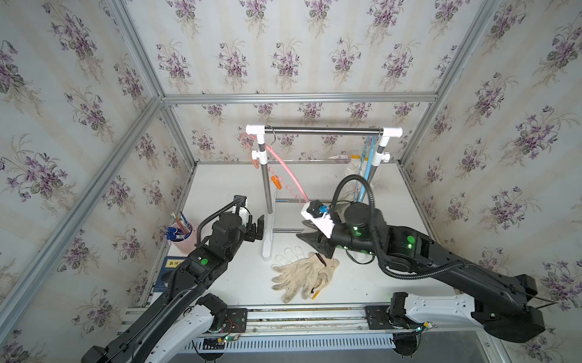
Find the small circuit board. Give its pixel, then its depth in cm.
(208, 343), 71.7 cm
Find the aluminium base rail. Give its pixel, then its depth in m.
(325, 320), 0.763 m
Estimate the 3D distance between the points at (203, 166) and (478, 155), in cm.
125.5
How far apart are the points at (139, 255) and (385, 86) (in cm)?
121.9
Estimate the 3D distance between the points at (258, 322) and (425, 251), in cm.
60.1
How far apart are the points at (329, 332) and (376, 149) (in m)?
0.617
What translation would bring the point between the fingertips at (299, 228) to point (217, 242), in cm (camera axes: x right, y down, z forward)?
-20.2, 2.0, -6.1
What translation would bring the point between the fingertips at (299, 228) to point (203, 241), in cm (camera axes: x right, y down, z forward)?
-24.7, 2.5, -3.5
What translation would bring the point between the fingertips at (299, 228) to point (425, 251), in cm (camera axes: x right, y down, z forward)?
23.8, 0.9, -17.2
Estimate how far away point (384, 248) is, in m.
0.452
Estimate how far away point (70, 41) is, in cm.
58.3
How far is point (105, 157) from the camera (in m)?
0.691
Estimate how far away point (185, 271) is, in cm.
49.7
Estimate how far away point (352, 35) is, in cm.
82.6
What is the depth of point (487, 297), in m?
0.416
